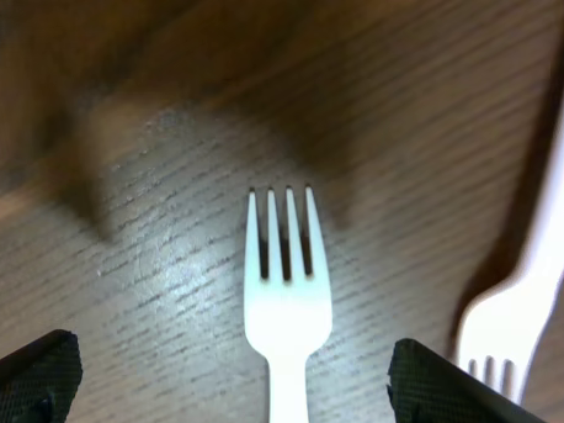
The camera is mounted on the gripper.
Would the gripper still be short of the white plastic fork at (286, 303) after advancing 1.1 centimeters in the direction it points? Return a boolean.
True

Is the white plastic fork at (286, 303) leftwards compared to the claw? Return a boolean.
False

